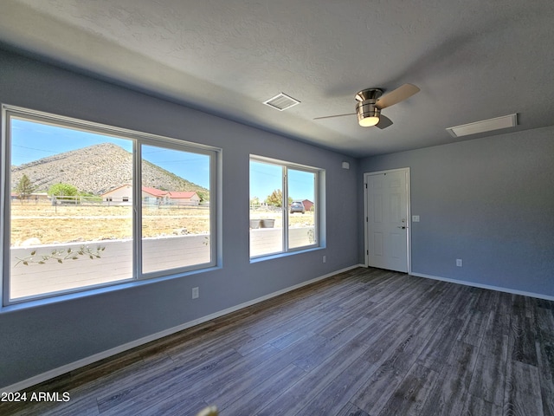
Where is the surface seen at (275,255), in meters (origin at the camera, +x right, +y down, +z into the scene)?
(-0.02, 0.76, 3.68)

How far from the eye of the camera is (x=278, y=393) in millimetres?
1674

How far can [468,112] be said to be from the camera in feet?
9.14

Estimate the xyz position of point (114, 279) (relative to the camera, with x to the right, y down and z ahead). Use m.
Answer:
(-1.61, 0.71, 2.26)

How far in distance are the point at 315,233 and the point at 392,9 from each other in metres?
3.54

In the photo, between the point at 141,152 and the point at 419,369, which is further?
the point at 141,152

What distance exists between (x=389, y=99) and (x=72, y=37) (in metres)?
2.50

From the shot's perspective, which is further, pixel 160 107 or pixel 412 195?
pixel 412 195

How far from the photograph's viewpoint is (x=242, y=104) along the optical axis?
2555mm

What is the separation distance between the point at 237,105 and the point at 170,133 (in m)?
0.81

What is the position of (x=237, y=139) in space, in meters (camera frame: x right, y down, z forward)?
(-0.53, -0.92, 3.08)

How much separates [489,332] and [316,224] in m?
2.74

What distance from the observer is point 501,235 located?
144 inches

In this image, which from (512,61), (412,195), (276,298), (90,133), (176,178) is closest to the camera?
(512,61)

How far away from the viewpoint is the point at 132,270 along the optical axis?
7.73ft

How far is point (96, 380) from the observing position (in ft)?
5.93

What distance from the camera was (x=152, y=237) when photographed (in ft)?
8.22

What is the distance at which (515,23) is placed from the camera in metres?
1.47

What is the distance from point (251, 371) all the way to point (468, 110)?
3668mm

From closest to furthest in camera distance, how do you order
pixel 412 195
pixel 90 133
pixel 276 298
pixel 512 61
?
1. pixel 512 61
2. pixel 90 133
3. pixel 276 298
4. pixel 412 195

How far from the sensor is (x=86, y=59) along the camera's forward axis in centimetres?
181

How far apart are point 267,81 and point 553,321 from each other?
4184 mm

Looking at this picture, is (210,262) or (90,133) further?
(210,262)
